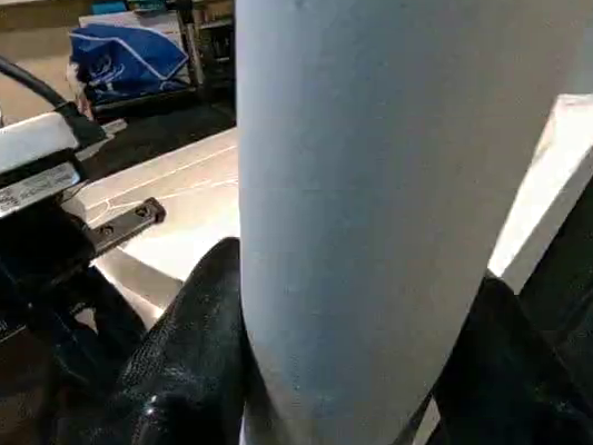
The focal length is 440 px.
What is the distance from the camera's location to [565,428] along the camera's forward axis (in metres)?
0.051

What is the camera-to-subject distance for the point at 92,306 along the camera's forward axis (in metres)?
0.227

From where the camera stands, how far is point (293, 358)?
0.063 meters

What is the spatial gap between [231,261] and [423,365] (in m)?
0.036

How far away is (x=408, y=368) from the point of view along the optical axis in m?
0.065

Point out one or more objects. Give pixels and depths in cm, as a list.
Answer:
- tube (388, 180): 5.0 cm

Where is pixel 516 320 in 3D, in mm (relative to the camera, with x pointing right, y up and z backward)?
(33, -15, -65)

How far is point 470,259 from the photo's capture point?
59mm

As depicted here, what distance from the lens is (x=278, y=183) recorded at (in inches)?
2.12

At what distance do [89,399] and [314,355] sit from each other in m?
0.219

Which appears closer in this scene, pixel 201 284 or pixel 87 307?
pixel 201 284

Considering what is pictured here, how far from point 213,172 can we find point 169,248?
12.8 cm

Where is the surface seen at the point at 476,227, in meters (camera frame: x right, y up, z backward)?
(0.023, -0.001, -0.056)

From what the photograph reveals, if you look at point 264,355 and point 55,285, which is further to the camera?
point 55,285

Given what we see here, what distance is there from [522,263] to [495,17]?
0.819ft

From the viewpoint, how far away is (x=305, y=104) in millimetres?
49

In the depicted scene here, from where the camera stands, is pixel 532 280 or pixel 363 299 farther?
pixel 532 280

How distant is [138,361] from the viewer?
0.056 meters
